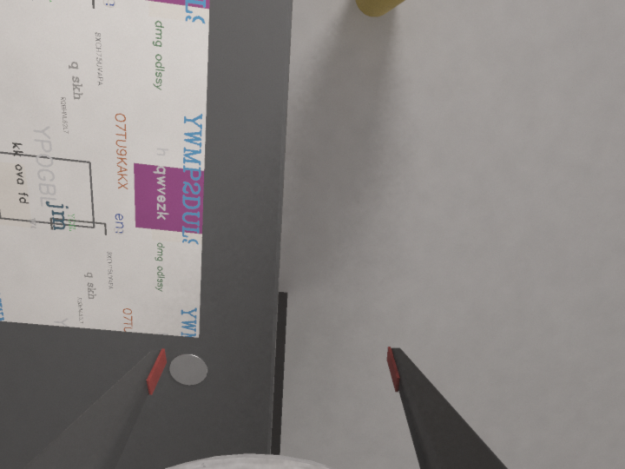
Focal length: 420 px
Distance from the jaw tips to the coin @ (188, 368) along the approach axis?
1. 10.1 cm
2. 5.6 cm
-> 1.
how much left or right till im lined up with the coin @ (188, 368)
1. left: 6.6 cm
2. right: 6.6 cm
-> 1.
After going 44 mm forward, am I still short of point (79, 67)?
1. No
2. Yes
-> 2.
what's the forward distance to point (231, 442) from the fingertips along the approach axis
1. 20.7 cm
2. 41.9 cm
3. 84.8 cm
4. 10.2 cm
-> 4.
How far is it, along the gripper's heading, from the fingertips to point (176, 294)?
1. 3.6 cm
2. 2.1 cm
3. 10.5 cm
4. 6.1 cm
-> 3.
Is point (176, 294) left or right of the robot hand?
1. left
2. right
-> 1.
